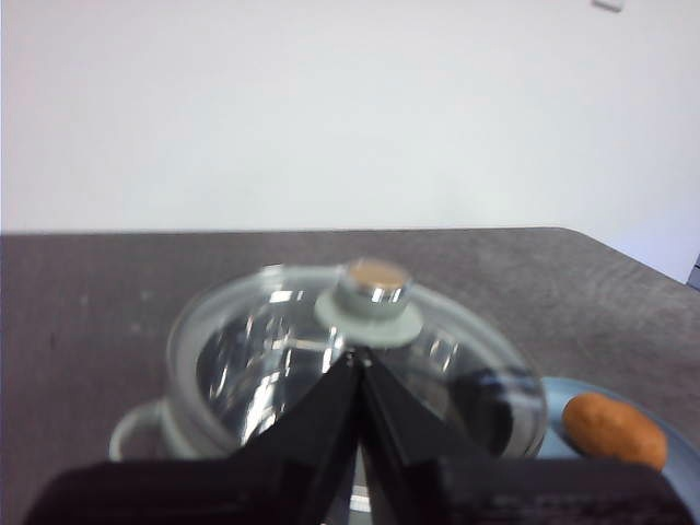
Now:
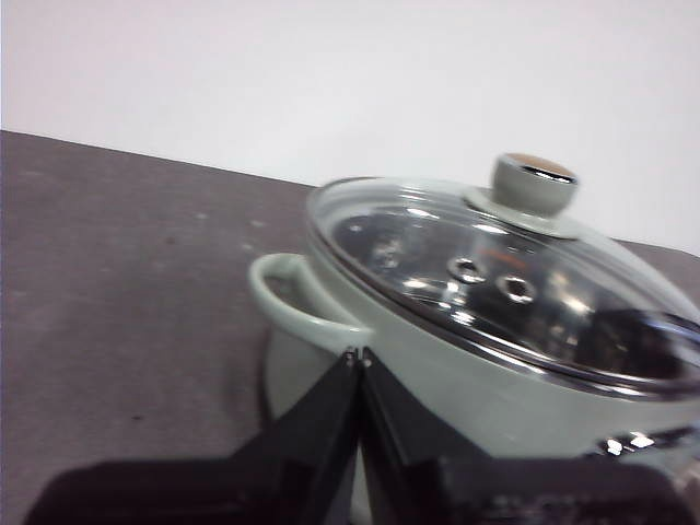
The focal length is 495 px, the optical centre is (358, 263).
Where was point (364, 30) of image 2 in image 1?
[229, 77]
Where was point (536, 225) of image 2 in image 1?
[381, 335]
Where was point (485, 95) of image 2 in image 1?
[359, 124]
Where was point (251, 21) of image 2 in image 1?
[107, 82]
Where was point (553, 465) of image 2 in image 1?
on the gripper
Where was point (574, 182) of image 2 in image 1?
[403, 294]
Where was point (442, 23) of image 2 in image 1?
[306, 62]
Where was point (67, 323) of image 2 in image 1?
out of view
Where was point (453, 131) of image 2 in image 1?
[335, 161]
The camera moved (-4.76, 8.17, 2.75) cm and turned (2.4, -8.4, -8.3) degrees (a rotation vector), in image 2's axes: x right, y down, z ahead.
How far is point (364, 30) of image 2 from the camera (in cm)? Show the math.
In image 1: (229, 77)
Lens distortion: small
Without the rotation = (229, 77) rotated by (-2.4, 8.4, 8.3) degrees = (331, 93)
Disparity in y = 93 - 30 = 63 px
Pixels from centre = 93 - 263 = -170 px
Depth = (focal length × move down - pixels from centre × move ahead) / disparity = (495 × 8.17 - (-170) × 2.75) / 63 = (4044.15 - (-467.5)) / 63 = 4511.65 / 63 = 71.6 cm
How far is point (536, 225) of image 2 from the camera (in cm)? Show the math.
In image 1: (381, 335)
Lens distortion: small
Without the rotation = (381, 335) rotated by (-2.4, 8.4, 8.3) degrees = (442, 366)
Disparity in y = 366 - 225 = 141 px
Pixels from centre = 366 - 263 = 103 px
Depth = (focal length × move down - pixels from centre × move ahead) / disparity = (495 × 8.17 - 103 × 2.75) / 141 = (4044.15 - 283.25) / 141 = 3760.9 / 141 = 26.7 cm
